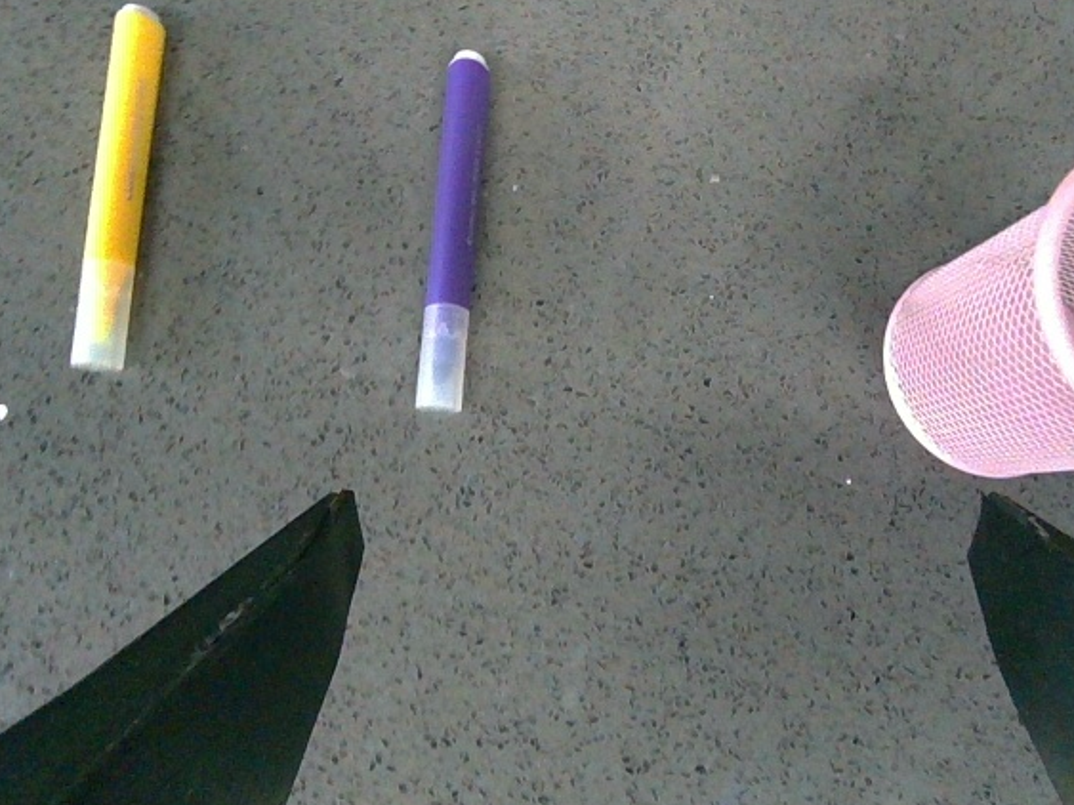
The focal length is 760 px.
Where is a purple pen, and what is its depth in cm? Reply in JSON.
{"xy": [466, 113], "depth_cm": 27.0}
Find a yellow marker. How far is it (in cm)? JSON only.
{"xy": [136, 65], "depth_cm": 26.3}
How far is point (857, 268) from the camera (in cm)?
27.9
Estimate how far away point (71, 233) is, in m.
0.260
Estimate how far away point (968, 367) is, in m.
0.219
